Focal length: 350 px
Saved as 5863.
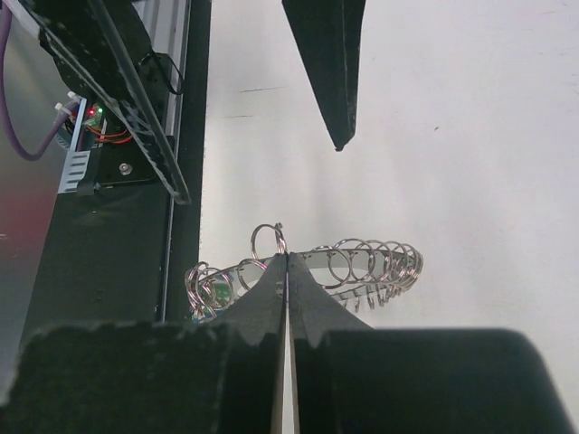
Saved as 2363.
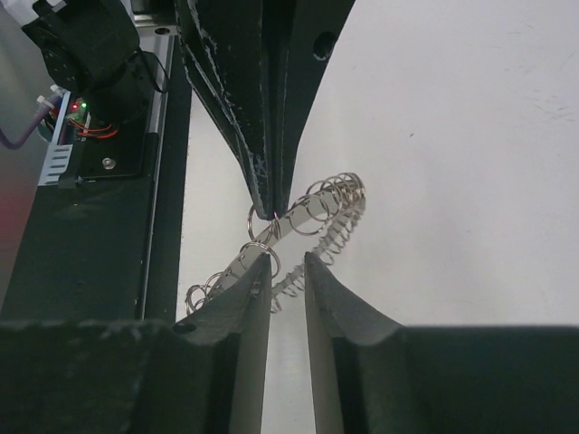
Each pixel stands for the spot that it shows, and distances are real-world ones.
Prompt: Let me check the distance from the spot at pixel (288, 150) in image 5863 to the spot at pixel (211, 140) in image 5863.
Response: 9.4 cm

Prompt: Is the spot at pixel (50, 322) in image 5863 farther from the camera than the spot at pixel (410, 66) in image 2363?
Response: no

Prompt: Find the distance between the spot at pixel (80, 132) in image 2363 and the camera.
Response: 42.6 cm

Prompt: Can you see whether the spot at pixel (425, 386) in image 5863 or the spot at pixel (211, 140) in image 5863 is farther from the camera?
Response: the spot at pixel (211, 140) in image 5863

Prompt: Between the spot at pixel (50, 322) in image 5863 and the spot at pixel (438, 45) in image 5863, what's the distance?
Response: 54.9 cm

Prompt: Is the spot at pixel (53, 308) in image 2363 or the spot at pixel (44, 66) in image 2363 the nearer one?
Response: the spot at pixel (53, 308) in image 2363

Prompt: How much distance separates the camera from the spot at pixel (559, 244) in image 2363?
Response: 36.8 cm

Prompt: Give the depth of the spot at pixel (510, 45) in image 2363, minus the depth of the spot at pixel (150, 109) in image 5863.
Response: 39.2 cm

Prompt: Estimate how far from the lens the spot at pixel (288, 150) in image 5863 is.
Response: 40.4 cm

